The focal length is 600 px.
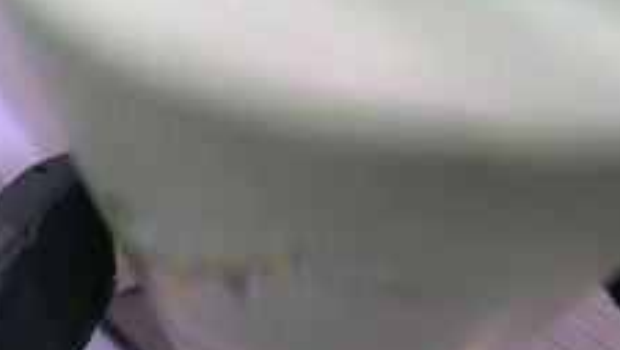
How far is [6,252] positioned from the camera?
6.8 cm

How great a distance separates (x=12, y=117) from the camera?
124 millimetres

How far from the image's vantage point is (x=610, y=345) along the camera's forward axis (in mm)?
210

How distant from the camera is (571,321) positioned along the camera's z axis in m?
0.21

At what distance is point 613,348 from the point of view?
0.686 feet
